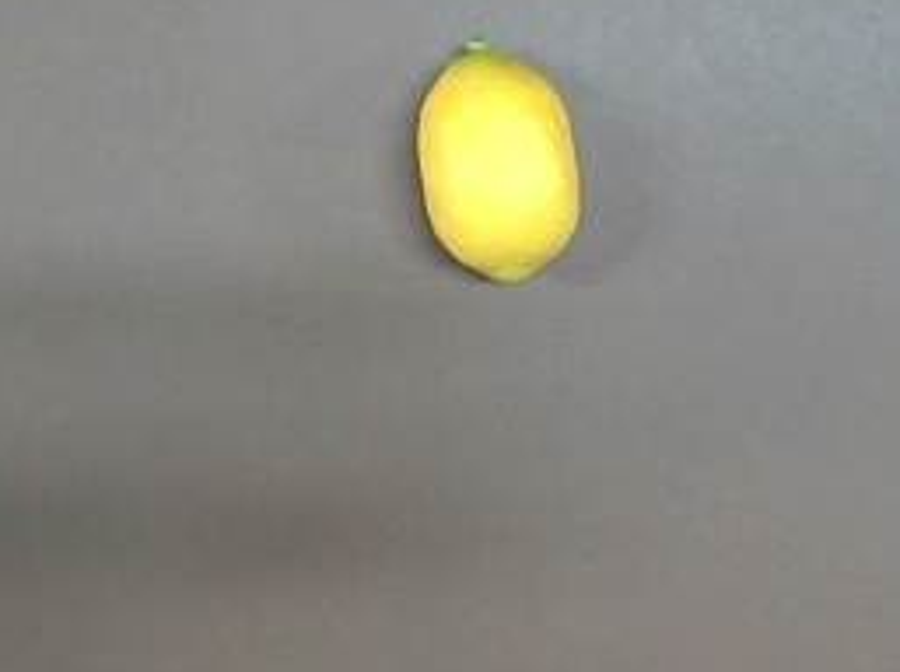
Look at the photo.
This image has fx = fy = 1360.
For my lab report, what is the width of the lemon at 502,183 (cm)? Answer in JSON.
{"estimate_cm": 5.9}
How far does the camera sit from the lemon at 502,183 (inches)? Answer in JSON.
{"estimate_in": 20.0}
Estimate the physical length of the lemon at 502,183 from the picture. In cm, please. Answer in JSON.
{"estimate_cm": 9.1}
